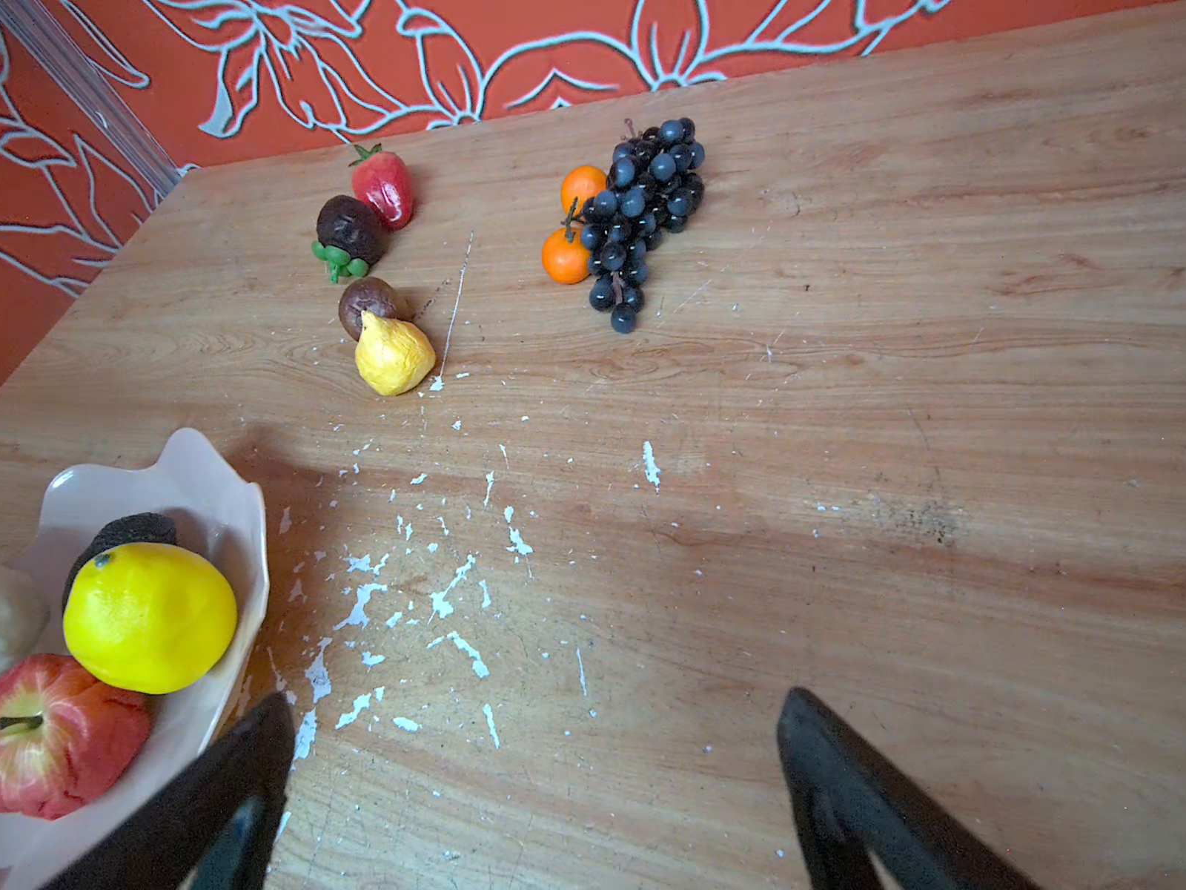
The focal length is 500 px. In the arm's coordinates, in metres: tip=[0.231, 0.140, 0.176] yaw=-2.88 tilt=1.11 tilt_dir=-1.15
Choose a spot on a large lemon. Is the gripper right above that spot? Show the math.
Large lemon: pixel (150, 613)
Spot straight below the gripper: (645, 765)
Gap right in the picture ≈ -0.226 m
Gap up in the picture ≈ 0.061 m
Picture right, in the arm's axes = (cos(yaw), sin(yaw)) = (cos(-2.88), sin(-2.88)) = (-0.966, -0.259)
Picture up, in the arm's axes = (-sin(yaw), cos(yaw)) = (0.259, -0.966)
Move = gap right * picture right + gap up * picture up = -0.226 * (-0.966, -0.259) + 0.061 * (0.259, -0.966) = (0.234, 0.000) m
Goal = tip + move = (0.231, 0.140) + (0.234, 0.000) = (0.465, 0.140) m
Length of the move = sqrt(0.234^2 + 0.000^2) = 0.234 m
Lined up (within 0.02 m)? 0.234 >= 0.02, so no
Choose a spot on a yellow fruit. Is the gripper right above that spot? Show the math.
Yellow fruit: pixel (393, 350)
Spot straight below the gripper: (645, 765)
Gap right in the picture ≈ -0.139 m
Gap up in the picture ≈ 0.234 m
Picture right, in the arm's axes = (cos(yaw), sin(yaw)) = (cos(-2.88), sin(-2.88)) = (-0.966, -0.259)
Picture up, in the arm's axes = (-sin(yaw), cos(yaw)) = (0.259, -0.966)
Move = gap right * picture right + gap up * picture up = -0.139 * (-0.966, -0.259) + 0.234 * (0.259, -0.966) = (0.195, -0.190) m
Goal = tip + move = (0.231, 0.140) + (0.195, -0.190) = (0.426, -0.050) m
Length of the move = sqrt(0.195^2 + (-0.190)^2) = 0.272 m
Lined up (within 0.02 m)? 0.272 >= 0.02, so no
